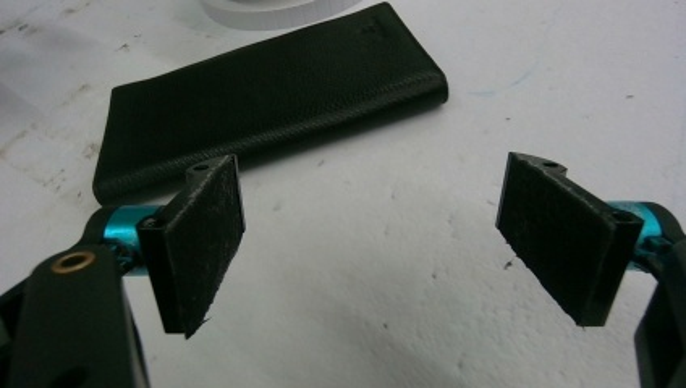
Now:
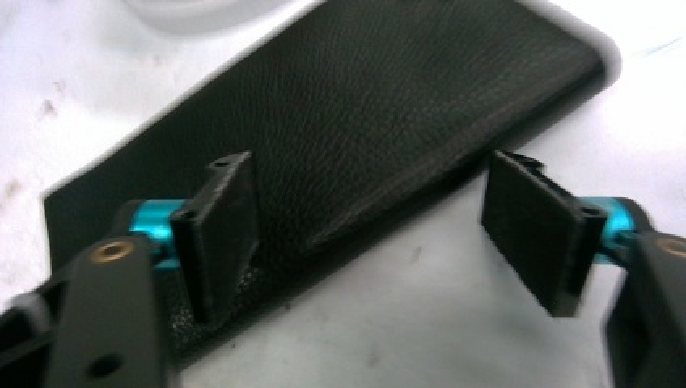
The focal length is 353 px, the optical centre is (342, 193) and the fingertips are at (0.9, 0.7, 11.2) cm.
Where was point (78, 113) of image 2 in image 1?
[144, 54]
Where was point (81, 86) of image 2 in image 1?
[152, 40]
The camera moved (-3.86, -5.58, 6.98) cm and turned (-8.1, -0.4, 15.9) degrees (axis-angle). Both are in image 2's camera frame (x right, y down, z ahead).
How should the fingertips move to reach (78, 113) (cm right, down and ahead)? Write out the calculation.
Match in image 1: (144, 54)
Lens distortion: small
Without the rotation = (144, 54) rotated by (8.1, 0.4, -15.9) degrees = (97, 59)
Shift in y = 59 - 113 = -54 px
Pixels from centre = 59 - 193 = -134 px
Depth = (focal length * move down - pixels from centre * move ahead) / shift = (353 * (-5.58) - (-134) * 6.98) / (-54) = (-1969.74 - (-935.32)) / (-54) = -1034.42 / (-54) = 19.2 cm
Right of the camera ≈ -14.5 cm
Down from the camera ≈ -4.4 cm
Offset = (right, down, depth) - fingertips = (-14.5, -4.4, 19.2) - (0.9, 0.7, 11.2) = (-15.4, -5.1, 8.0) cm
Between the fingers? no
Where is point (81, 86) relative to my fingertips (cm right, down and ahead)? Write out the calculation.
Match in image 1: (152, 40)
Lens distortion: small
Without the rotation = (152, 40) rotated by (8.1, 0.4, -15.9) degrees = (99, 41)
Shift in y = 41 - 86 = -45 px
Pixels from centre = 41 - 193 = -152 px
Depth = (focal length * move down - pixels from centre * move ahead) / shift = (353 * (-5.58) - (-152) * 6.98) / (-45) = (-1969.74 - (-1060.96)) / (-45) = -908.78 / (-45) = 20.2 cm
Right of the camera ≈ -15.1 cm
Down from the camera ≈ -6.2 cm
Offset = (right, down, depth) - fingertips = (-15.1, -6.2, 20.2) - (0.9, 0.7, 11.2) = (-16.0, -6.9, 9.0) cm
Between the fingers? no
